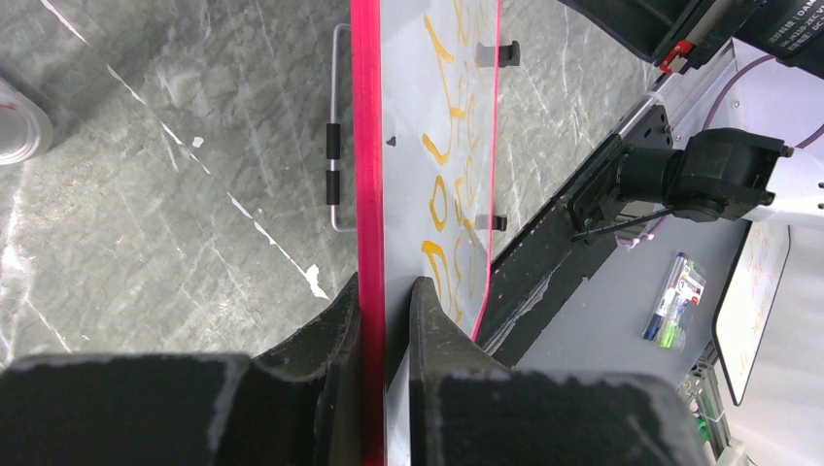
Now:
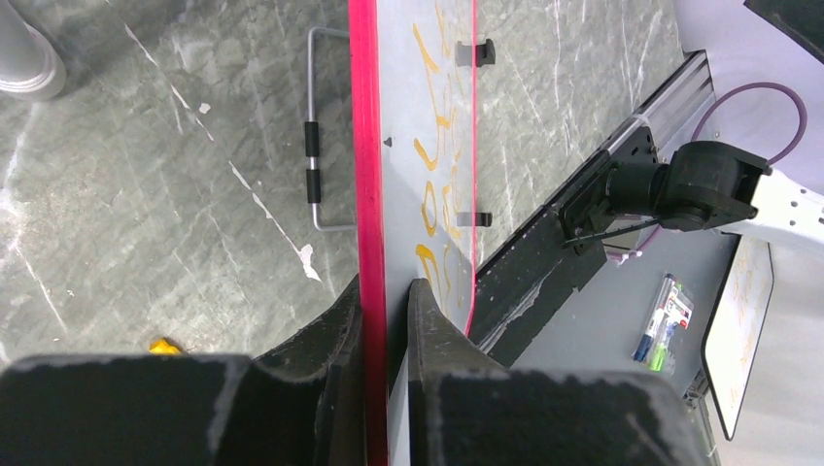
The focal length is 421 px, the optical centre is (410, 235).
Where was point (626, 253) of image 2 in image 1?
[637, 237]
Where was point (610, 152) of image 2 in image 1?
[622, 136]
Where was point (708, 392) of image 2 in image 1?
[718, 362]
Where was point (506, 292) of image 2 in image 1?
[515, 289]
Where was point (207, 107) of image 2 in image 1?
[200, 140]
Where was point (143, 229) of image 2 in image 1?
[148, 270]
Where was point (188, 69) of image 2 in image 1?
[177, 103]
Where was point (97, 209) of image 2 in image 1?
[101, 255]
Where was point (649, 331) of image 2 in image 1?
[660, 310]
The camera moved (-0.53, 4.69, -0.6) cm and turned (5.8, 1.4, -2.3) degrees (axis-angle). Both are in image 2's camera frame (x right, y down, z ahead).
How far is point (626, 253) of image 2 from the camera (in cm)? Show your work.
In image 1: (637, 237)
Lens distortion: small
Without the rotation = (637, 237) rotated by (-5.8, -1.4, 2.3) degrees = (624, 288)
Parallax in y = 288 − 253 = 35 px
Pixels from centre = 288 − 235 = 53 px
Depth = (focal length × move down − pixels from centre × move ahead) / parallax = (421 × 4.69 − 53 × (-0.6)) / 35 = (1974.49 − (-31.8)) / 35 = 2006.29 / 35 = 57.3 cm
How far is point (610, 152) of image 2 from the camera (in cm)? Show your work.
In image 1: (622, 136)
Lens distortion: small
Without the rotation = (622, 136) rotated by (-5.8, -1.4, 2.3) degrees = (609, 189)
Parallax in y = 189 − 152 = 37 px
Pixels from centre = 189 − 235 = -46 px
Depth = (focal length × move down − pixels from centre × move ahead) / parallax = (421 × 4.69 − (-46) × (-0.6)) / 37 = (1974.49 − 27.6) / 37 = 1946.89 / 37 = 52.6 cm
